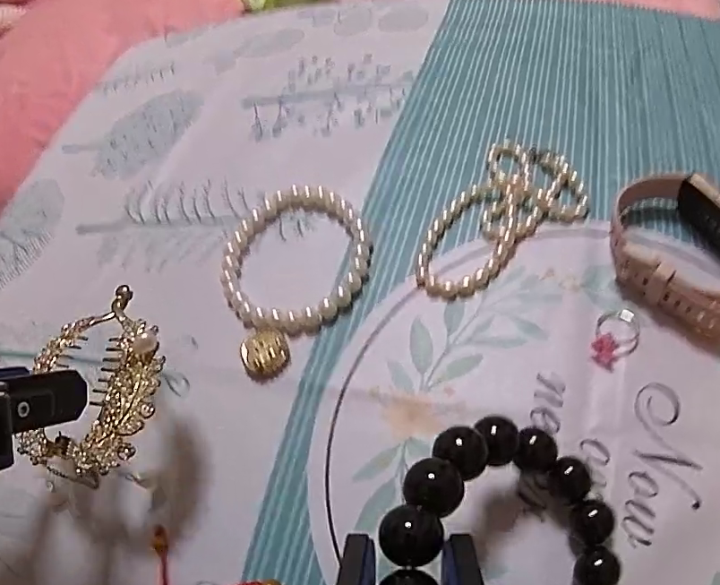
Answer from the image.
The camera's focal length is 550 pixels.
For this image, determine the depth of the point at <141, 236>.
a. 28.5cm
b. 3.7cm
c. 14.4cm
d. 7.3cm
a
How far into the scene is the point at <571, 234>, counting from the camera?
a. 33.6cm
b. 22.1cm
b
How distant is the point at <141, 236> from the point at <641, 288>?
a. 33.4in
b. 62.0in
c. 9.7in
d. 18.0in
c
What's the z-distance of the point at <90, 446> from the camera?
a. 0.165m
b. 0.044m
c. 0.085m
a
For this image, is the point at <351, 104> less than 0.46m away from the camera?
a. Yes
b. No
a
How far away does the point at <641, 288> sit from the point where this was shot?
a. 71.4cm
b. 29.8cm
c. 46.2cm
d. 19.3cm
d
